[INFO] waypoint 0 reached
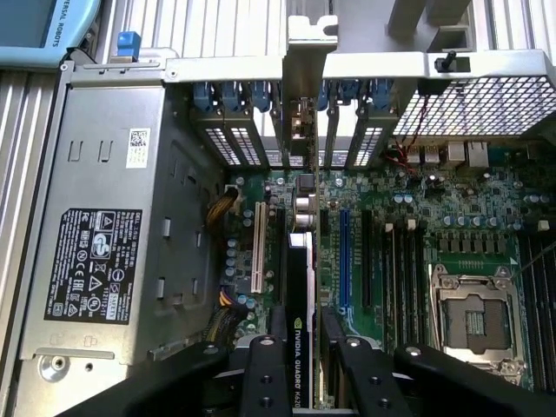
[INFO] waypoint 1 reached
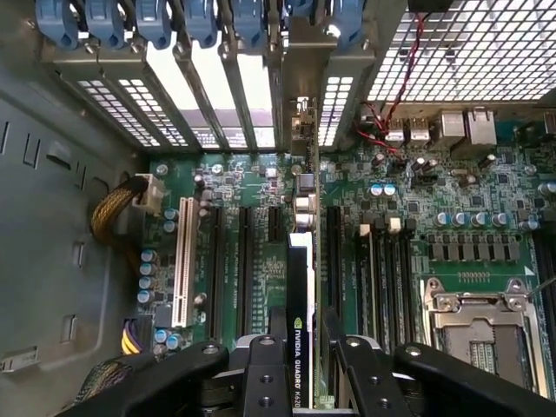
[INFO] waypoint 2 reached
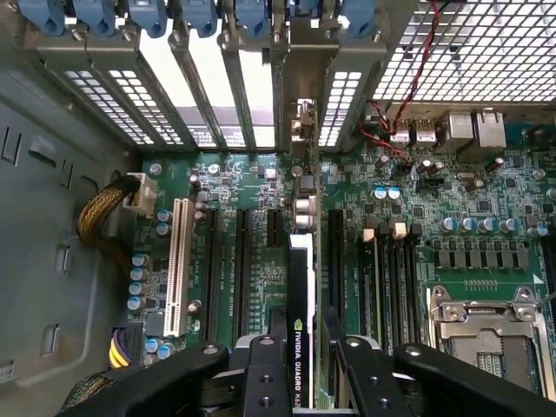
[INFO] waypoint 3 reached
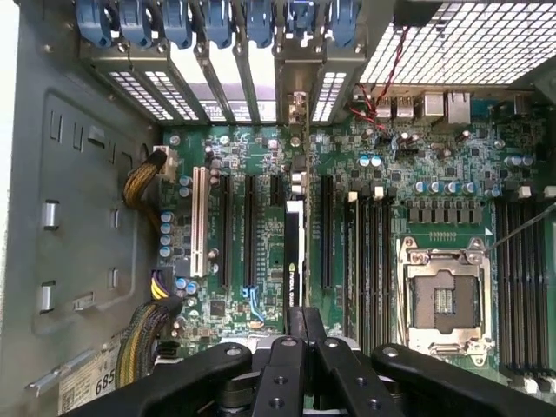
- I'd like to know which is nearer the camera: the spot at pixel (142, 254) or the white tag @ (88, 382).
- the white tag @ (88, 382)
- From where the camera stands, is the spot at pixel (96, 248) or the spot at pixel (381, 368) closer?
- the spot at pixel (381, 368)
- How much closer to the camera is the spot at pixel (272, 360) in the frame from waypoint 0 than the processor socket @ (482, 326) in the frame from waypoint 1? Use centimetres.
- 12.1 centimetres
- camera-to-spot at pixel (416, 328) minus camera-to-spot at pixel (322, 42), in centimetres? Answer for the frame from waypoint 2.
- 7.9 centimetres
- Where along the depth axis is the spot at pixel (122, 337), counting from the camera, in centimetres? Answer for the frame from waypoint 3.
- 23.2 centimetres
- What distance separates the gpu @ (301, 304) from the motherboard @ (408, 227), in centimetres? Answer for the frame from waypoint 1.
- 10.6 centimetres
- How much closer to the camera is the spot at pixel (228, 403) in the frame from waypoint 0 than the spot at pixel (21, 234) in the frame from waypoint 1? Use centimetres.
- 4.0 centimetres
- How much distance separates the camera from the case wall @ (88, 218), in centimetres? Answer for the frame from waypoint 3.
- 19.1 centimetres
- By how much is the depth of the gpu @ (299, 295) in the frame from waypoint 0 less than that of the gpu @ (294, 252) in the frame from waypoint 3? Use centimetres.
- 5.4 centimetres
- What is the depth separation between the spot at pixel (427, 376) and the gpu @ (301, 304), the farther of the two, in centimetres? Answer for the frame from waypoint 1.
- 6.0 centimetres
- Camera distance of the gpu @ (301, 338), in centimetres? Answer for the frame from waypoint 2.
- 15.6 centimetres
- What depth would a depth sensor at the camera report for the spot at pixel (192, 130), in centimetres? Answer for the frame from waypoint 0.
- 26.1 centimetres
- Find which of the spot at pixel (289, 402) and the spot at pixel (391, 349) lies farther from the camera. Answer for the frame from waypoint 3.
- the spot at pixel (391, 349)
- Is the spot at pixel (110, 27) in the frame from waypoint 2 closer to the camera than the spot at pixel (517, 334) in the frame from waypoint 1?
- yes
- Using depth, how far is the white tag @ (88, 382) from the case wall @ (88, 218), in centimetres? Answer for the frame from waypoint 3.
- 9.5 centimetres
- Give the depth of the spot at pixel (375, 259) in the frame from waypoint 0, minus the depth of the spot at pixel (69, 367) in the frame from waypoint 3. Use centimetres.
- 15.0 centimetres
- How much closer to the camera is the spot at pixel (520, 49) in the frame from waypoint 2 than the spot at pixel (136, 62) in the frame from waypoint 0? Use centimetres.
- 5.2 centimetres
